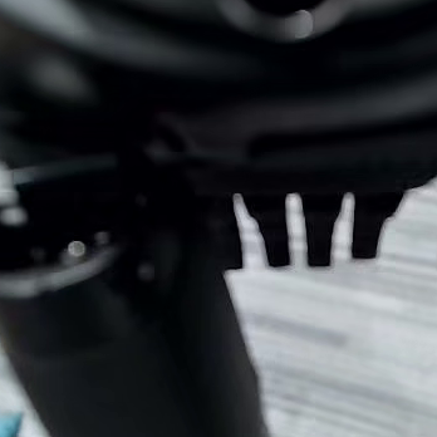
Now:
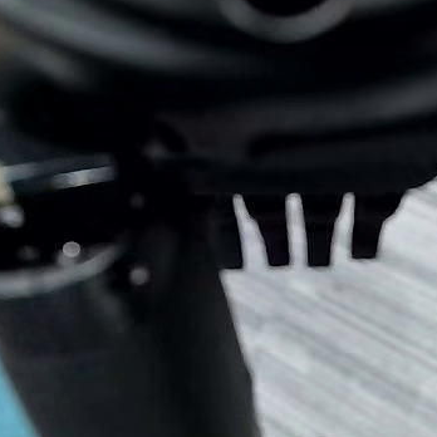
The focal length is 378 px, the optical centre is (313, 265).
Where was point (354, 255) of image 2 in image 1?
on the gripper
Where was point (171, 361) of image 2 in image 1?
on the gripper
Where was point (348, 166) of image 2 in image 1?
on the gripper
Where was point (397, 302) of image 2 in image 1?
hidden
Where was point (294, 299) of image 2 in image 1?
hidden
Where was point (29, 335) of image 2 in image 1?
on the gripper
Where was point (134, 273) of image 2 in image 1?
on the gripper
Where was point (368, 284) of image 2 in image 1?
hidden
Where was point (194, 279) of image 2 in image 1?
on the gripper
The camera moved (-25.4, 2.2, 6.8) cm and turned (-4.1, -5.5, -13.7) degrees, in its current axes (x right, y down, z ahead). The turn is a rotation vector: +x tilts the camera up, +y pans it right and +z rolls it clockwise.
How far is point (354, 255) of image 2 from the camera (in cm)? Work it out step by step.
Match in image 1: it moves with the camera, so can't triangulate
Depth by eye ≈ 15.7 cm
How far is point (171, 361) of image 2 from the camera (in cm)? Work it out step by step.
Match in image 1: it moves with the camera, so can't triangulate
Depth by eye ≈ 6.0 cm
